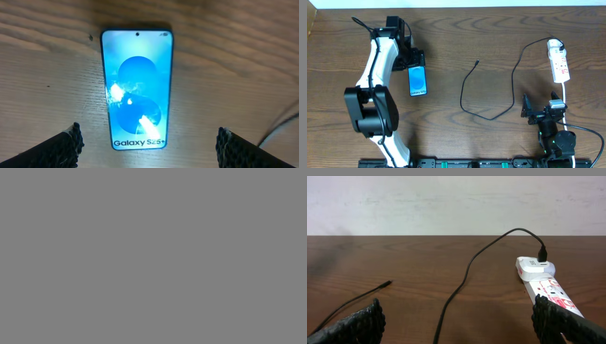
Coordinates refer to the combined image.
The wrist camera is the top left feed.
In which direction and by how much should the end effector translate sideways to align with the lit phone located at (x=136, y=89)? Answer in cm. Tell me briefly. 1.5 cm left or so.
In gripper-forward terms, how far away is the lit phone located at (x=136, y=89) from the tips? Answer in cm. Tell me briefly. Approximately 8.1 cm.
